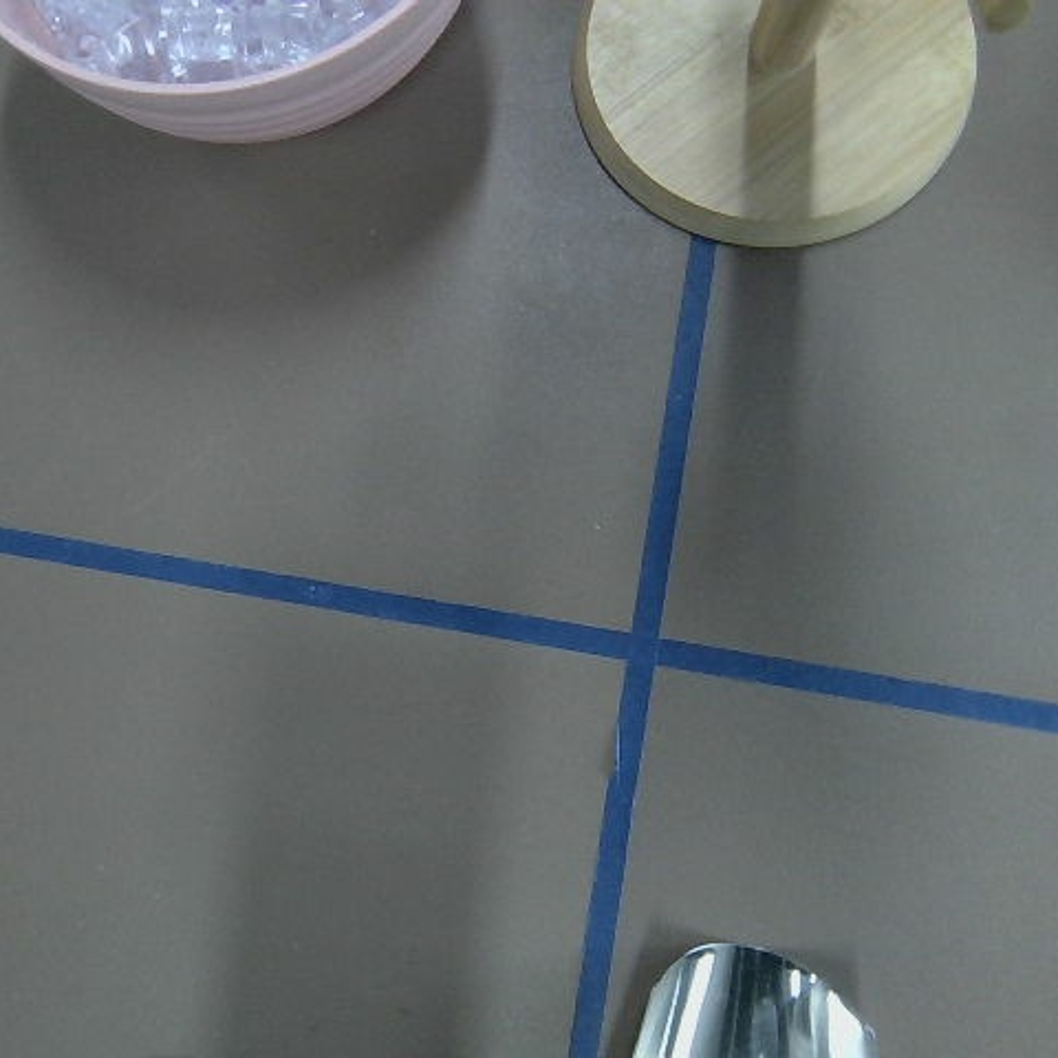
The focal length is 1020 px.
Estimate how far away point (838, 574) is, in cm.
36.9
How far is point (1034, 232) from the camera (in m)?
0.382
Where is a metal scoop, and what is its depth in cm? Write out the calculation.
Position in the image: (732, 1001)
Edges: (649, 1000), (843, 1000)
Size in the image = 843 - 649 = 194 px
Actual size: about 6.3 cm
Distance from the camera = focal length * actual size / size in the image = 1020 * 6.3 / 194 = 33.1 cm
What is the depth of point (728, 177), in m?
0.386
